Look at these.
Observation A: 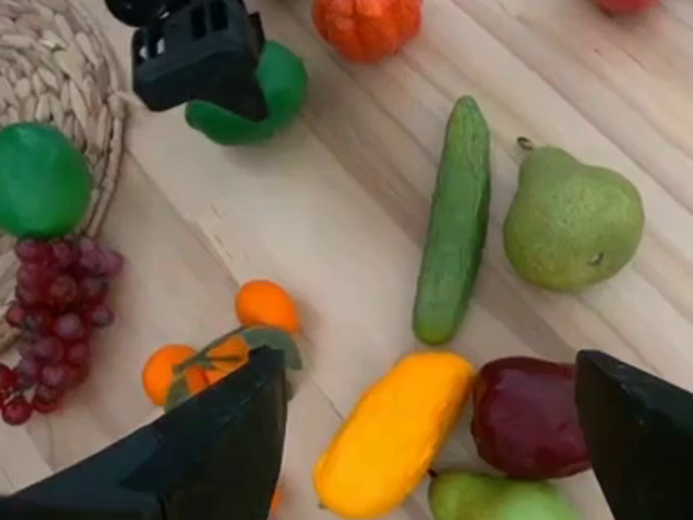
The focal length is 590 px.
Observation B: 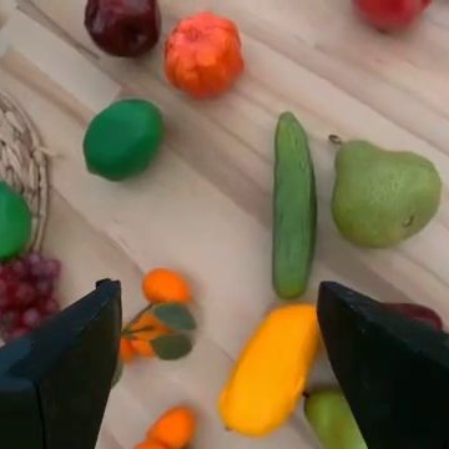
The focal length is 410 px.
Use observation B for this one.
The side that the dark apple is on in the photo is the left.
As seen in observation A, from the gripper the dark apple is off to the right.
